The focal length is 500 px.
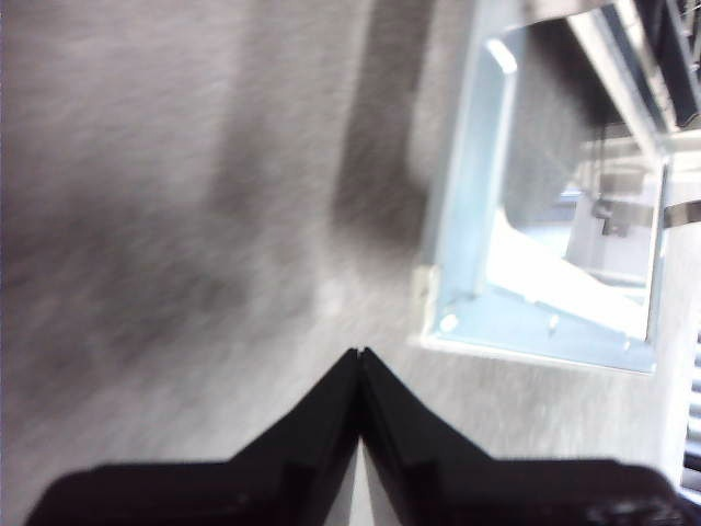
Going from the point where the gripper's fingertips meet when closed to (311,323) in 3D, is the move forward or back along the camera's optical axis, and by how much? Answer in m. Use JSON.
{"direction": "forward", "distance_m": 0.035}

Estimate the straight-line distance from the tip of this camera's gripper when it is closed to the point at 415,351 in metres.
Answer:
0.08

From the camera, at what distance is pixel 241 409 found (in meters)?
0.14

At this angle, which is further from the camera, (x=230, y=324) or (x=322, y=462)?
(x=230, y=324)

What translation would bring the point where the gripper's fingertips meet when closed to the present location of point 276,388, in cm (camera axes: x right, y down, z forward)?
(-2.5, 0.8, 2.5)

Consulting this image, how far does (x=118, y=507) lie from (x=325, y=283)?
4.42 inches

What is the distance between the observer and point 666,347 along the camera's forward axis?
0.63 metres

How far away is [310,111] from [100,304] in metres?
0.08

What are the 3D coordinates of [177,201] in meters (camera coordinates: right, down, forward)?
(-0.044, -0.015, 0.121)

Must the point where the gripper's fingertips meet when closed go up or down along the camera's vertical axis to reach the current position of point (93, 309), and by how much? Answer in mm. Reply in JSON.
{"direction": "up", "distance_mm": 20}

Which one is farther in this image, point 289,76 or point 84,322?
point 289,76

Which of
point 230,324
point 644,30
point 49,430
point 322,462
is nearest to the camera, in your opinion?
point 322,462

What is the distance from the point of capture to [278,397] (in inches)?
5.88

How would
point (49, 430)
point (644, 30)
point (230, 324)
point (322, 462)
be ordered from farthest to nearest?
point (644, 30) > point (230, 324) > point (49, 430) > point (322, 462)

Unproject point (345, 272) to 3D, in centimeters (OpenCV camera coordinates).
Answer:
(-0.4, 0.3, 16.8)

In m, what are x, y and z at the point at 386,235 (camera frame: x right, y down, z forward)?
(0.010, -0.011, 0.184)

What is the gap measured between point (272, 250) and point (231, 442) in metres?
0.05

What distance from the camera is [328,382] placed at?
108 millimetres

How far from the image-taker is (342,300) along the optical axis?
168mm

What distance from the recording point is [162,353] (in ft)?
0.40

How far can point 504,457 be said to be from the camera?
0.28m

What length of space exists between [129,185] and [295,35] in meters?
0.07

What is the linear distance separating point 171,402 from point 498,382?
18.8 centimetres

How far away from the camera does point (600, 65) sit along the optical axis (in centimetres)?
27.6

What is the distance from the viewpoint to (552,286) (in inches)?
7.81

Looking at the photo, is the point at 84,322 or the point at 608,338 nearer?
the point at 84,322

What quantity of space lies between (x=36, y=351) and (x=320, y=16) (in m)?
0.12
